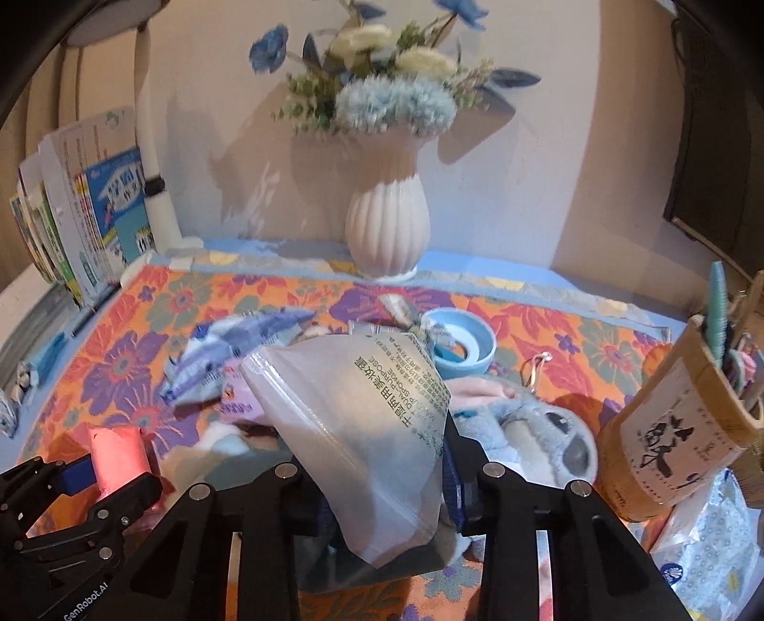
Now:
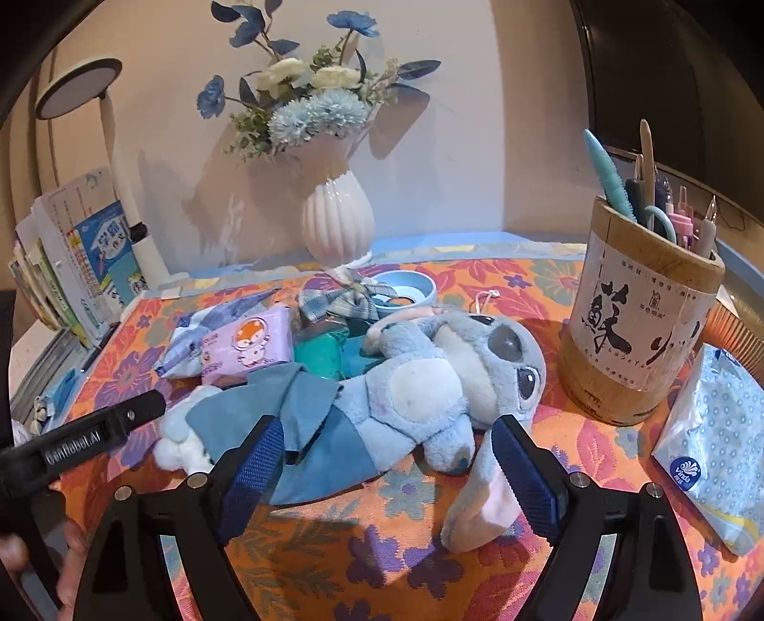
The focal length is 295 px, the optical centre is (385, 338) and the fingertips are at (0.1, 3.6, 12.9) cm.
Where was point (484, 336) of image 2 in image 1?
[562, 449]
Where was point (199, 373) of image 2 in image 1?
[215, 399]
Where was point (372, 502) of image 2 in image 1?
[413, 582]
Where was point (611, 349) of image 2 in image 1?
[654, 469]
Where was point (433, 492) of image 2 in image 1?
[471, 577]
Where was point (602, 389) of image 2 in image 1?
[631, 495]
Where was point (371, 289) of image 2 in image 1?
[431, 336]
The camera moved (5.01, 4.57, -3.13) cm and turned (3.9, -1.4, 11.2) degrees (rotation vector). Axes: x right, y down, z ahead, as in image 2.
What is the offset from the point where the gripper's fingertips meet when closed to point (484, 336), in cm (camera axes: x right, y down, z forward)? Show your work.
In image 1: (562, 449)
Lens distortion: too large to triangulate
Depth by eye: about 14.7 cm
Right of the camera: about 5.2 cm
Down from the camera: about -0.1 cm
From the fingertips = (right, down, depth) - fingertips = (5.2, -0.1, 14.7) - (0.1, 3.6, 12.9) = (5.1, -3.7, 1.8) cm
If I closed now, would that point be between the fingertips? no
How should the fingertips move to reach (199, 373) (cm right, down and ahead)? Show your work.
In image 1: (215, 399)
Lens distortion: too large to triangulate
Depth by eye: about 20.7 cm
Right of the camera: about -15.3 cm
Down from the camera: about 2.9 cm
From the fingertips = (right, down, depth) - fingertips = (-15.3, 2.9, 20.7) - (0.1, 3.6, 12.9) = (-15.4, -0.7, 7.8) cm
If I closed now, would that point be between the fingertips? no
